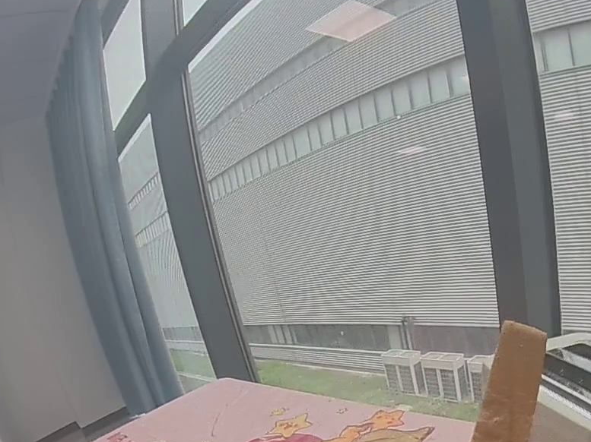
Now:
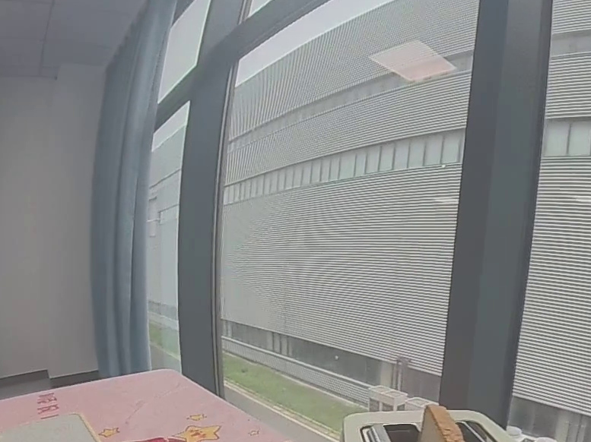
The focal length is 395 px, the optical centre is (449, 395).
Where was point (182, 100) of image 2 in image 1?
[140, 118]
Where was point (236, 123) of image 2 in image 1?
[199, 123]
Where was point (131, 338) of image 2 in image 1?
[155, 365]
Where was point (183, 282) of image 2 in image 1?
[197, 294]
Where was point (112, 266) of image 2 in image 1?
[117, 300]
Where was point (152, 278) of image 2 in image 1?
[159, 300]
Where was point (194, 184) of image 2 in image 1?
[180, 196]
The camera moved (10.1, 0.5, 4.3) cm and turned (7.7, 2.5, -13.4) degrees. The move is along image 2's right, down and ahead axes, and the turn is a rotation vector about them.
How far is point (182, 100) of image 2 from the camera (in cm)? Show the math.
Match in image 1: (140, 118)
Lens distortion: too large to triangulate
Depth ≈ 151.9 cm
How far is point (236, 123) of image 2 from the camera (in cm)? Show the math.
Match in image 1: (199, 123)
Lens distortion: too large to triangulate
Depth ≈ 133.1 cm
